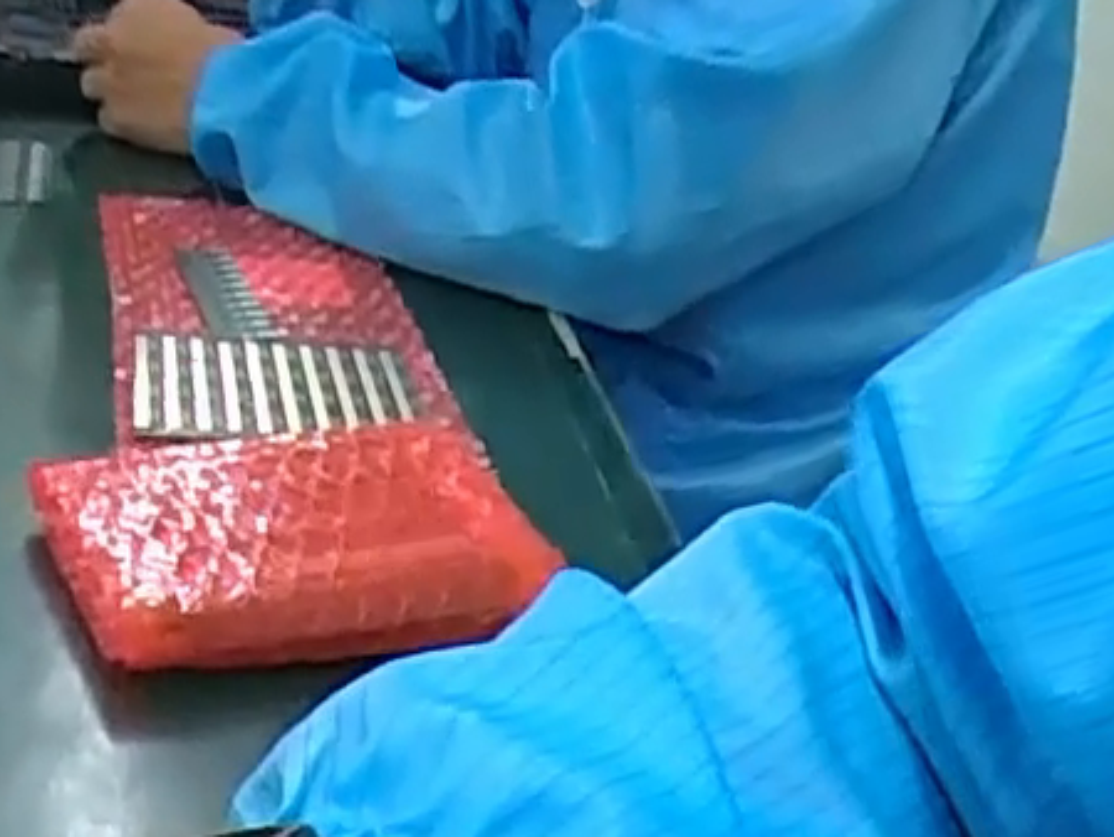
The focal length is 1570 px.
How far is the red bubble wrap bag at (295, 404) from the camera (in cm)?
56.0
